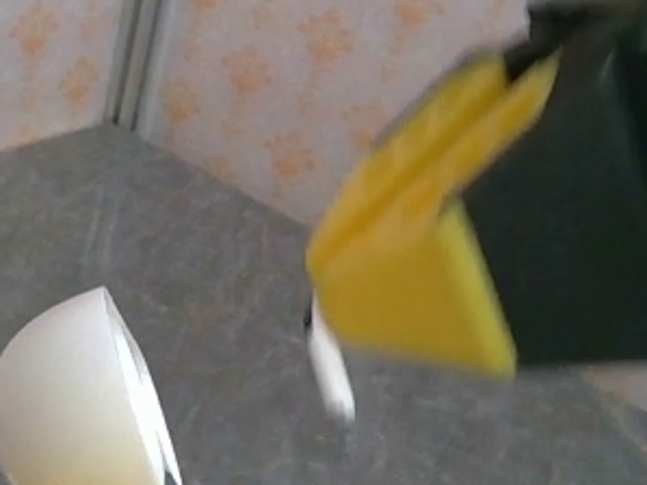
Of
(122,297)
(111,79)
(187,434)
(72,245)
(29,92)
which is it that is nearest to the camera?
(187,434)

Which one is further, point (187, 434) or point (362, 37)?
point (362, 37)

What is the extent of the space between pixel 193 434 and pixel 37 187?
12.27 inches

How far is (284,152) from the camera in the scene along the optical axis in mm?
862

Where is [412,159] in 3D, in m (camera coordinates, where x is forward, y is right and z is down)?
(0.186, 0.019, -0.018)

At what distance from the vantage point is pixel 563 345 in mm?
157

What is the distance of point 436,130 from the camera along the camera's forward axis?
187 mm

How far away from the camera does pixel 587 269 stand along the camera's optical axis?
15.4 cm

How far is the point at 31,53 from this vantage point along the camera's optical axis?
0.778 metres

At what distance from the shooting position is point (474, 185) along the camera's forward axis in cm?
14.8

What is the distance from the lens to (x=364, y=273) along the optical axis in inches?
6.44

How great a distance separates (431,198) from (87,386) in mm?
86

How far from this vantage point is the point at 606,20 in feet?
0.535

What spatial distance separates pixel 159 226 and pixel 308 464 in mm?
282

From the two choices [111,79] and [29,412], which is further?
[111,79]

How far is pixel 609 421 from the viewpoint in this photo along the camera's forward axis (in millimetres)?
678

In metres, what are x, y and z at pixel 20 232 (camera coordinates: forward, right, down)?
(0.656, -0.239, -0.008)

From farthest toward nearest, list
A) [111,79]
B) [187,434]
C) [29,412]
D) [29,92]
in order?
1. [111,79]
2. [29,92]
3. [187,434]
4. [29,412]

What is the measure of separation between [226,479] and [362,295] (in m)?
0.361

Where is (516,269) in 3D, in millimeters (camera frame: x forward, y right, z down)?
(152, 34, 5)

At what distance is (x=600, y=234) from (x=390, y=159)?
2.28 inches

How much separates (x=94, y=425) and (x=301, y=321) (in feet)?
1.890

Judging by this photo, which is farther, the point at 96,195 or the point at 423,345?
the point at 96,195
